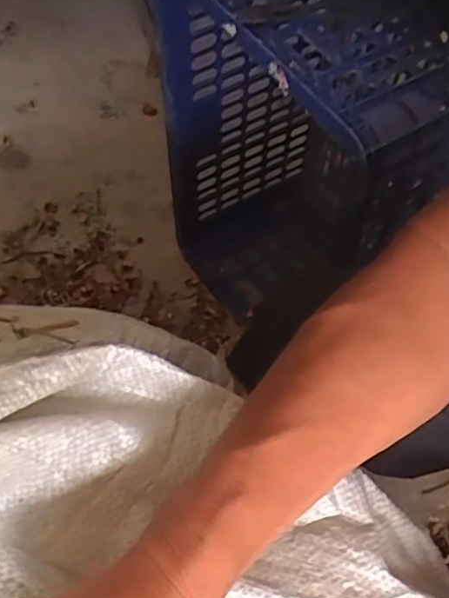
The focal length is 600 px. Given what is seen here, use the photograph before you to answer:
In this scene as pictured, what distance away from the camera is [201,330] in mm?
913

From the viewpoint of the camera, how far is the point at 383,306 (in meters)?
0.293

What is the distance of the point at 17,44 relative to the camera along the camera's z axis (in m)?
1.340

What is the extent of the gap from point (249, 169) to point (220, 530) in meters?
0.784

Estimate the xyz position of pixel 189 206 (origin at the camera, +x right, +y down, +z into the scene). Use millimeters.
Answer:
(-54, -142, 942)

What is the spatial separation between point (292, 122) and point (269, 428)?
0.753 meters

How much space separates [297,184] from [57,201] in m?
0.419

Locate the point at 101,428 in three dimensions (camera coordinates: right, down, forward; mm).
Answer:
(-61, 65, 291)

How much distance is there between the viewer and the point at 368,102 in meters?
0.525

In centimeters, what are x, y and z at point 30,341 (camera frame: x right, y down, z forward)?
(-10.7, 2.4, 33.1)

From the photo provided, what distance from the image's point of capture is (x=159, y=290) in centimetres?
96.8

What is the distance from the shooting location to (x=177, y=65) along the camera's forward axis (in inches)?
29.13

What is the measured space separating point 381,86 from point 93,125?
79.0 cm

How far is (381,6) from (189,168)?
364 millimetres

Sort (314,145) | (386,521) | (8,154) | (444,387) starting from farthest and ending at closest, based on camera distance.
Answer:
(8,154), (314,145), (386,521), (444,387)

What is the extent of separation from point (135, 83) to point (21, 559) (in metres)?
1.174

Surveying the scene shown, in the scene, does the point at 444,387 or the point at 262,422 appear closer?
the point at 262,422

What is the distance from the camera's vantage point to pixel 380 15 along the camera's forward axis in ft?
1.928

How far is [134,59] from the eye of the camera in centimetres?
133.9

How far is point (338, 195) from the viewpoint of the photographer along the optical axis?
3.238ft

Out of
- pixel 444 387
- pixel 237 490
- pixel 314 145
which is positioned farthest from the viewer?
pixel 314 145

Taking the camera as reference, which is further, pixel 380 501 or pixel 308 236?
pixel 308 236
